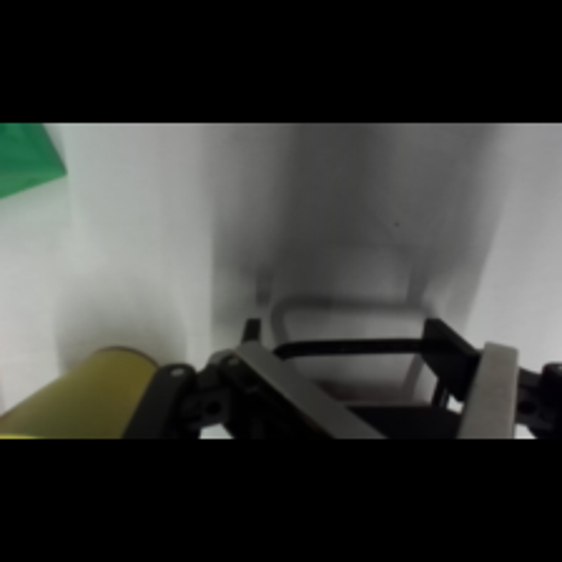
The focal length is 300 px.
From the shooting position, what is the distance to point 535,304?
18.1 cm

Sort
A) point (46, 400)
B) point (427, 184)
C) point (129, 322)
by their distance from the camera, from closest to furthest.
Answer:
point (46, 400) < point (427, 184) < point (129, 322)

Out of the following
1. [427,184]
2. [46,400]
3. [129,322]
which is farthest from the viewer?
[129,322]

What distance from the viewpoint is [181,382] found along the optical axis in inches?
3.77

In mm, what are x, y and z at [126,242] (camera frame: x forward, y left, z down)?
(166, 85, -23)

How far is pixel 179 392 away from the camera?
9.2cm

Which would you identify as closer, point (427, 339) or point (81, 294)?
point (427, 339)

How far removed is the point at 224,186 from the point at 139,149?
0.149 ft

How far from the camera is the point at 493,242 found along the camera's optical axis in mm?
169

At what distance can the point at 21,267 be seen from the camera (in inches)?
6.69

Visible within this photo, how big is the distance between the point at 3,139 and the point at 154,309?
100 millimetres

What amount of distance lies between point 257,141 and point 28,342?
0.180 meters

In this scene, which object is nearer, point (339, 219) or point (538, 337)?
point (339, 219)

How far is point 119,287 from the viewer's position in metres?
0.174

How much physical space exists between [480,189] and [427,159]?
0.034m

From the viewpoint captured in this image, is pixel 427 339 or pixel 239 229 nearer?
pixel 427 339

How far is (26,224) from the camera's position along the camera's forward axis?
0.534ft

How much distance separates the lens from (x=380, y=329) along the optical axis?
0.184 meters

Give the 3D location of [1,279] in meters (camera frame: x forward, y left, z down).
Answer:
(0.172, 0.159, -0.003)

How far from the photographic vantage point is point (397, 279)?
175mm

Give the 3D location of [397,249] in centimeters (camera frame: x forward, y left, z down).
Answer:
(16.9, -6.4, -2.0)

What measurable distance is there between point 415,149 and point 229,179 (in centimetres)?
9.6

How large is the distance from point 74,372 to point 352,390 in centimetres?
16.2
